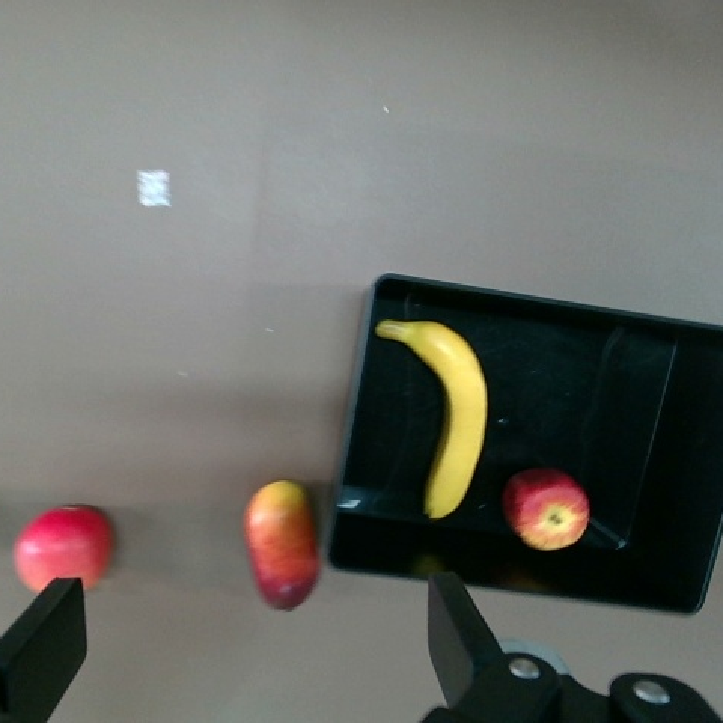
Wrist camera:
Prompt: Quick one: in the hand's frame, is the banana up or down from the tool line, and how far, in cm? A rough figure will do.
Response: You need 5 centimetres up.

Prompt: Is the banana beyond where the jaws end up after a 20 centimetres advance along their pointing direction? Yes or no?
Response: Yes.

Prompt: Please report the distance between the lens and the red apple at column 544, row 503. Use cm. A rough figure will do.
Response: 51 centimetres or so.

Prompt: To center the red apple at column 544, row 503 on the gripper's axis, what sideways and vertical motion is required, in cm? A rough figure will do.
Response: Shift 23 centimetres right and 9 centimetres down.

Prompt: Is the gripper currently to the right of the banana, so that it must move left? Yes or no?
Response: No.

